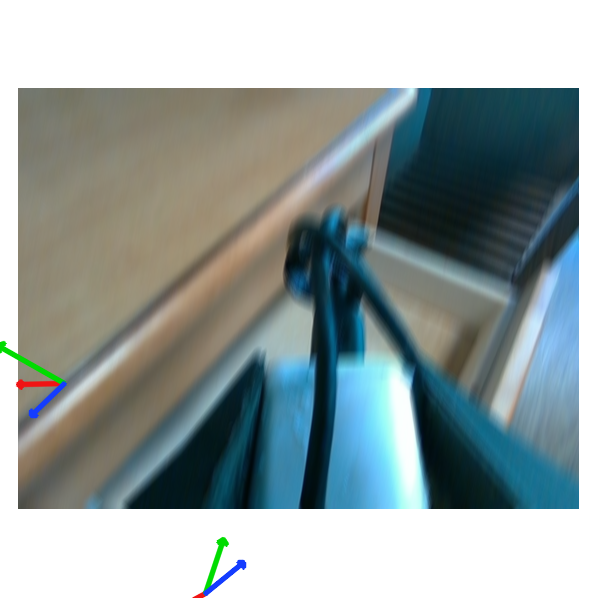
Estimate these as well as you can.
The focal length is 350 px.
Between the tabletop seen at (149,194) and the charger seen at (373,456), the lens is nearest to the charger.
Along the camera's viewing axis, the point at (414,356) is 8.4 centimetres out.
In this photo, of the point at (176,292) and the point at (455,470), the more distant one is the point at (176,292).
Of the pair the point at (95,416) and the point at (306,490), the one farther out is the point at (95,416).
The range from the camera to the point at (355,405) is 7.7 centimetres.
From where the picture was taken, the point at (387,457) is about 7.1 centimetres away.
